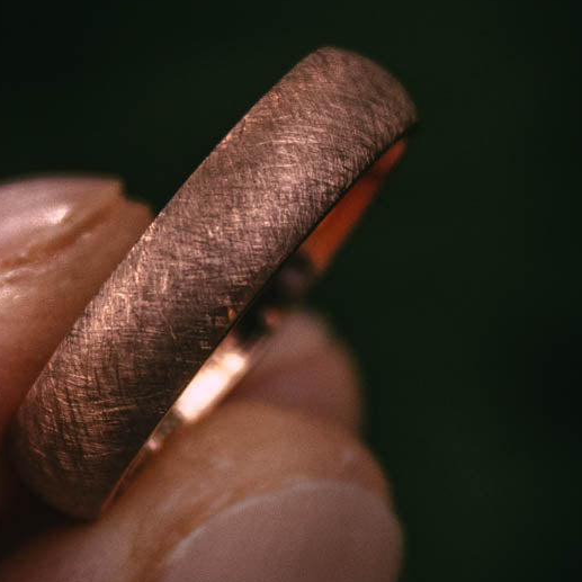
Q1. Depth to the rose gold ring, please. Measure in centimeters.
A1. 4.8

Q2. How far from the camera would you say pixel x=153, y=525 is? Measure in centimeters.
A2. 5.5

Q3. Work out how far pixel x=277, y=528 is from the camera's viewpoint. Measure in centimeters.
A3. 5.5

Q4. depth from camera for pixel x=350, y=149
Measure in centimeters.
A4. 5.0

